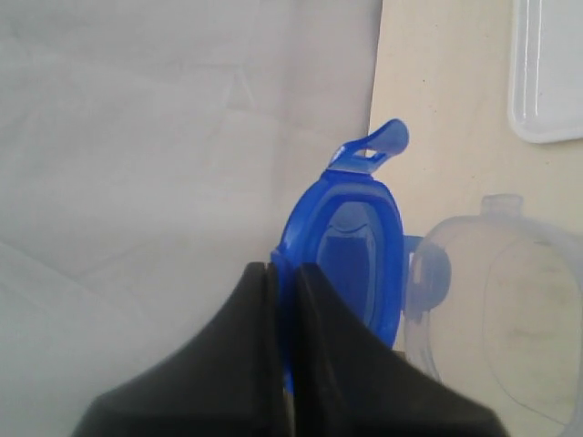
[INFO] pixel of the blue lid: 351,240
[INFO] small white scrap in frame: No
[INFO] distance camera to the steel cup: No steel cup in view
